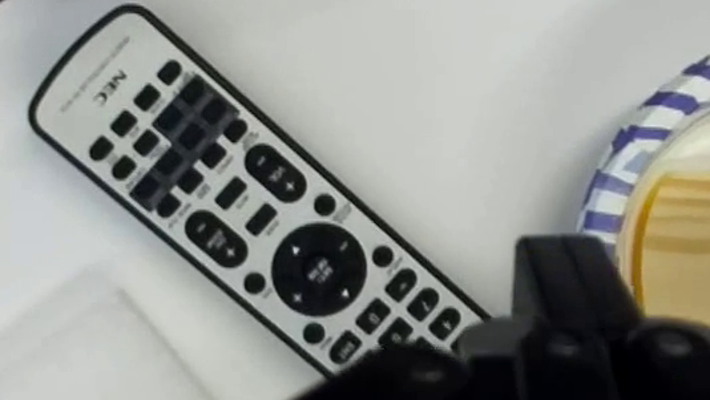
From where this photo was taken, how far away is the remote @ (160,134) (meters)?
roughly 0.299 m
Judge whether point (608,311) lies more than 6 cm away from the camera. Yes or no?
yes
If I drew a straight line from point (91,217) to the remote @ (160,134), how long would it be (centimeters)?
roughly 4.2 cm
